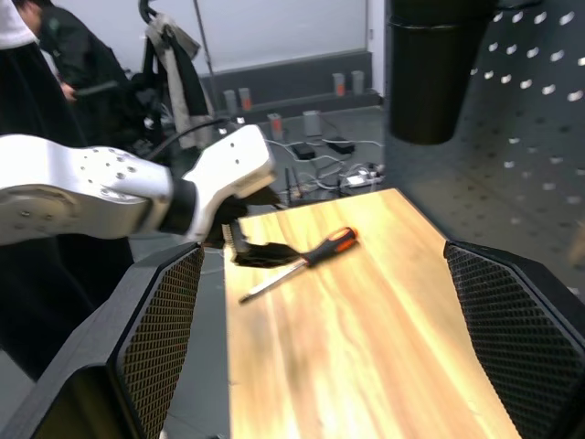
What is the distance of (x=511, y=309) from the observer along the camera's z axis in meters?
0.07

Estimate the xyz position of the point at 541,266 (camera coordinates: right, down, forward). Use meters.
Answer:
(0.055, 0.010, 0.076)

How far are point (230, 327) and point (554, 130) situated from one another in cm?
34.2

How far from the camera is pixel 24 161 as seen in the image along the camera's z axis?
218mm

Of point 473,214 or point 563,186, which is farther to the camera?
point 473,214

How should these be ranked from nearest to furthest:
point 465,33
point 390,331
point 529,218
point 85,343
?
1. point 85,343
2. point 465,33
3. point 529,218
4. point 390,331

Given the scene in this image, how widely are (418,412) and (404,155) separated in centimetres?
37.5

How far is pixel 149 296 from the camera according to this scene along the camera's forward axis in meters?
0.07

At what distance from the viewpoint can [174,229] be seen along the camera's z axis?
0.939ft

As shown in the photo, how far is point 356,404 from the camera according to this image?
0.29m

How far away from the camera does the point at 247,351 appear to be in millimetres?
357

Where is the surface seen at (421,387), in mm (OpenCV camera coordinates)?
(113, 141, 300)

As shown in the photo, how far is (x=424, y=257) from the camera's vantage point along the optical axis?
43.9 centimetres

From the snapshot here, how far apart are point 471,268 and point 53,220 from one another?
252mm

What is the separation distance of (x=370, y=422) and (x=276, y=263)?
0.498ft

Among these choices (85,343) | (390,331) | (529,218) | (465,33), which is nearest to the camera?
(85,343)

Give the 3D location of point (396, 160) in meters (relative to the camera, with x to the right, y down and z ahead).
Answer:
(0.177, -0.097, 0.585)

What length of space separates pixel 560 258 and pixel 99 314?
33.7cm

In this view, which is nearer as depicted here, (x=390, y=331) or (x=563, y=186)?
(x=563, y=186)

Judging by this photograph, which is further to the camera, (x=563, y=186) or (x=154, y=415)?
(x=563, y=186)

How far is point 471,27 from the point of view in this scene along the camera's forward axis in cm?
24.8

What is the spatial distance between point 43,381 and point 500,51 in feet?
1.22

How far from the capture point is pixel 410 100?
0.29 meters
